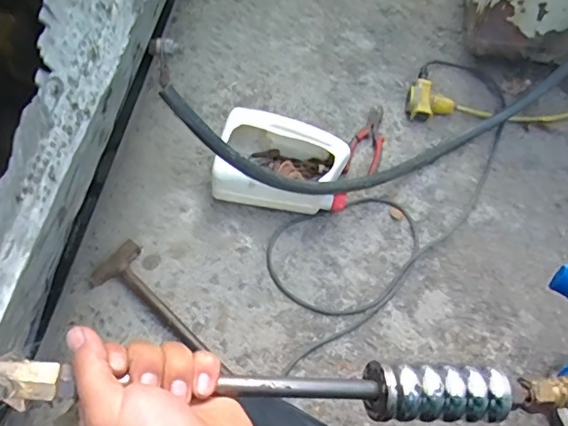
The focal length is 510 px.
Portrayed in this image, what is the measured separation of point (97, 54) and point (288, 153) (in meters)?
0.52

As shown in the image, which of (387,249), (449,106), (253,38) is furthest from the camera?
(253,38)

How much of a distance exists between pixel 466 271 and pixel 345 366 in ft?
0.89

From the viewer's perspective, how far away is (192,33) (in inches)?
44.00

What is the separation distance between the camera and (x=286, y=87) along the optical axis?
1.06 metres

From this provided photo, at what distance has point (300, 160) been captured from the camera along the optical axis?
3.084ft

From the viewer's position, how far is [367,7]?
46.71 inches

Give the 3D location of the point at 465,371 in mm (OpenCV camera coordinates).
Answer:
(134, 117, 382)

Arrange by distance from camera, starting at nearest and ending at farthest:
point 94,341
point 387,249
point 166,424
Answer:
point 166,424 < point 94,341 < point 387,249

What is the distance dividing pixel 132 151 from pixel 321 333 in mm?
483

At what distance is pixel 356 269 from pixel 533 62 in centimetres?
56.1

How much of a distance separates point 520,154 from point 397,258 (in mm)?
347

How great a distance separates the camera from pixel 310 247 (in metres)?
0.88

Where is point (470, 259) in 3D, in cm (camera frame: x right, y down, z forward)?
(31.6, 7.9, 88.3)

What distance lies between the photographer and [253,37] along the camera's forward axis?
1.13m

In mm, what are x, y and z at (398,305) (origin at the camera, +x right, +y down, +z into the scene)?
(185, 149, 833)

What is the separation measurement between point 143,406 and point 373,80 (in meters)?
0.92

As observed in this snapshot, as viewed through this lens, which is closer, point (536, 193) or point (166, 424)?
point (166, 424)

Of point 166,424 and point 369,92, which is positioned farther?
point 369,92

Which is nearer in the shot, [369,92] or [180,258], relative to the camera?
[180,258]

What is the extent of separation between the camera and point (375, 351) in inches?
31.17

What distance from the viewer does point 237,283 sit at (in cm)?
83.7

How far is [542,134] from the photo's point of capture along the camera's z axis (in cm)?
102.8
